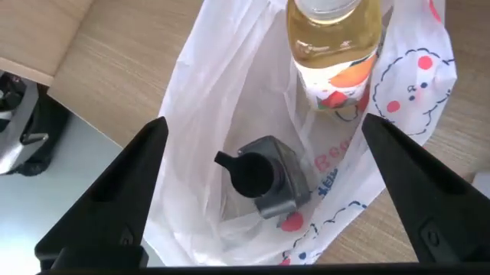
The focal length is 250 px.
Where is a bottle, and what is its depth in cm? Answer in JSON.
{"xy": [334, 26], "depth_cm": 14.8}
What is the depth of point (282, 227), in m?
0.263
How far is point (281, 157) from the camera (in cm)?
19.1
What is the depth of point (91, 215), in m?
0.071
